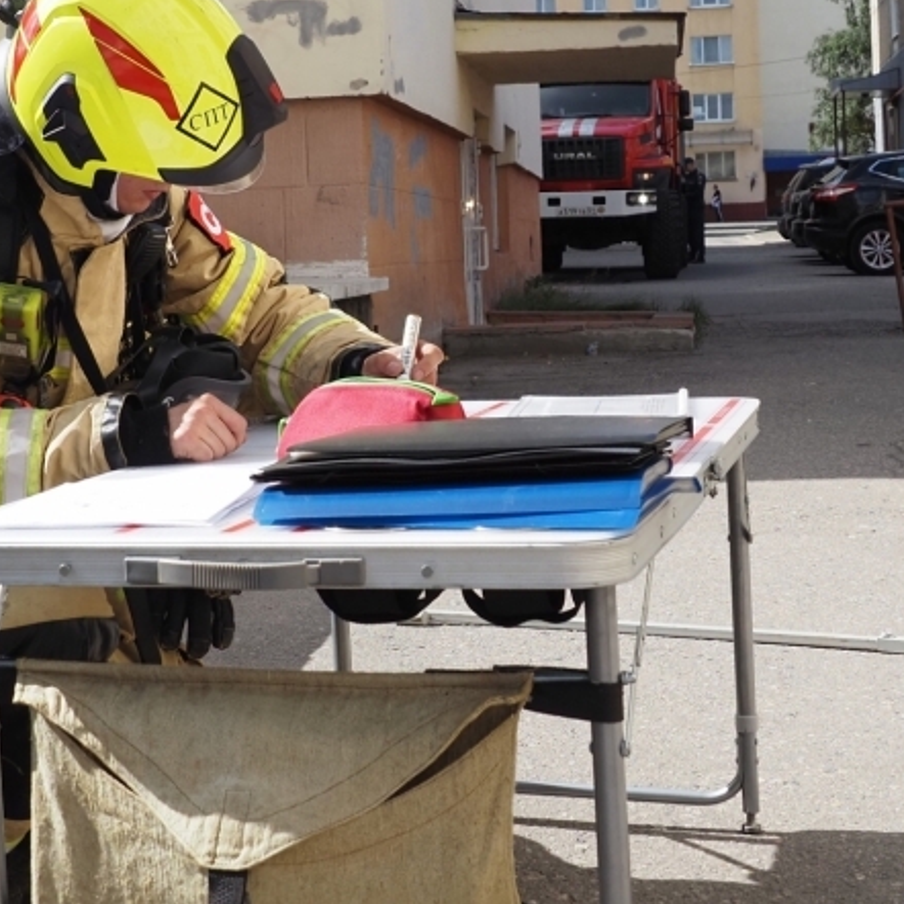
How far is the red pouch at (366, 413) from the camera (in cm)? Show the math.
Endpoints: (279, 437), (458, 397)
Actual size ~ 27.3 cm
Apparent size = sqrt((458 - 279)**2 + (437 - 397)**2) = 183 px
Focal length ~ 1860 px
Distance = focal length * actual size / apparent size = 1860 * 27.3 / 183 = 277.5 cm
